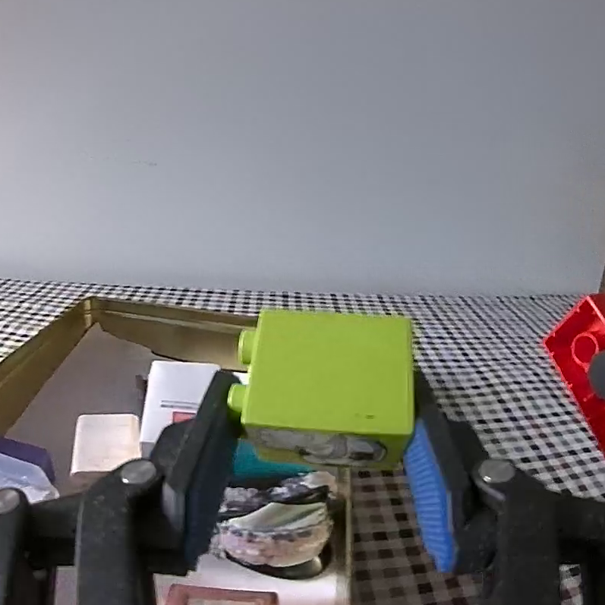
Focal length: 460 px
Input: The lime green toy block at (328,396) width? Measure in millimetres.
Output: About 38 millimetres.
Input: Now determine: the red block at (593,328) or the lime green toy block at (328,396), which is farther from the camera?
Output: The red block is deeper.
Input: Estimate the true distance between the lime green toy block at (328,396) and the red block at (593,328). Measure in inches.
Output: Somewhere around 4.8 inches.
